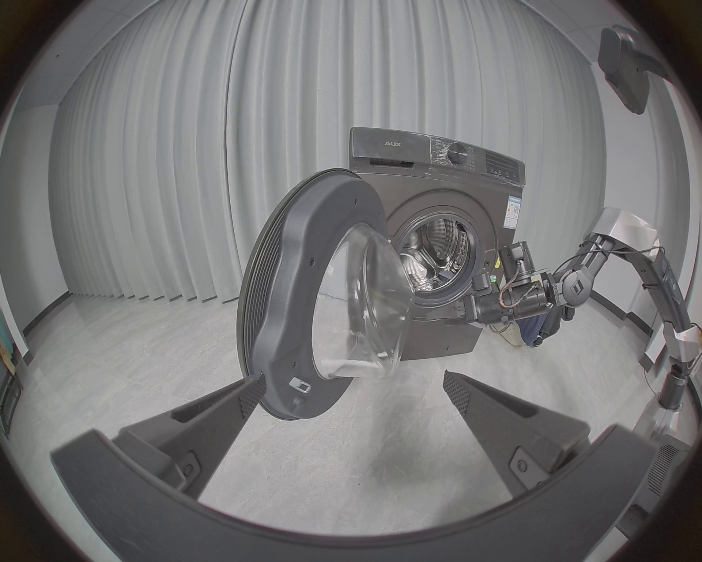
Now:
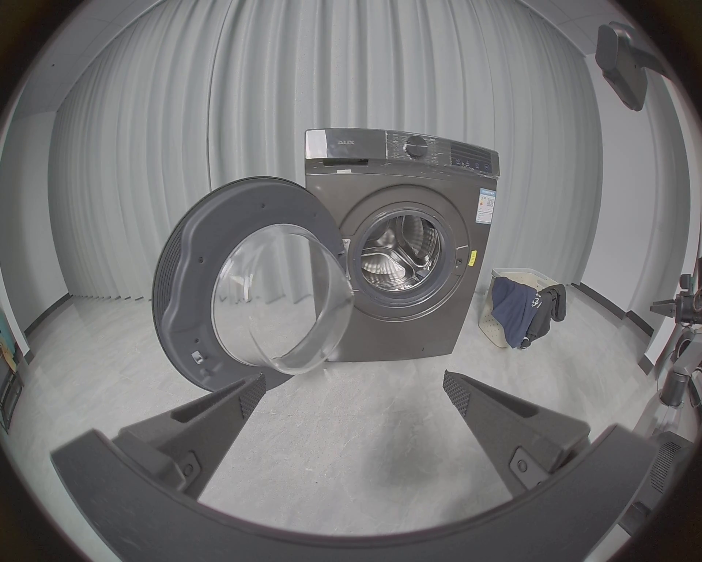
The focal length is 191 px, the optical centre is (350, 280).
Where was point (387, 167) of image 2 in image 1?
[431, 171]
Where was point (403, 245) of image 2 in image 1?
[427, 247]
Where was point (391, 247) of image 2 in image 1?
[415, 248]
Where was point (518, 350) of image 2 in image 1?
[531, 348]
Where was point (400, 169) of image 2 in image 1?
[442, 174]
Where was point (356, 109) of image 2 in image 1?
[380, 109]
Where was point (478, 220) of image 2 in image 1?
[506, 225]
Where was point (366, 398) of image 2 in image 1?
[397, 397]
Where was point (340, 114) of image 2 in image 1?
[364, 114]
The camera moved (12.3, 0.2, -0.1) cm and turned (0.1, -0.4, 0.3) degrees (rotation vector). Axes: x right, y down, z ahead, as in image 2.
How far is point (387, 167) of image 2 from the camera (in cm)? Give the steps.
Same point in image 1: (431, 171)
Lens distortion: too large to triangulate
Depth ≈ 45.5 cm
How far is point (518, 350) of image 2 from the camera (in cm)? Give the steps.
Same point in image 1: (531, 348)
Lens distortion: too large to triangulate
Depth ≈ 76.4 cm
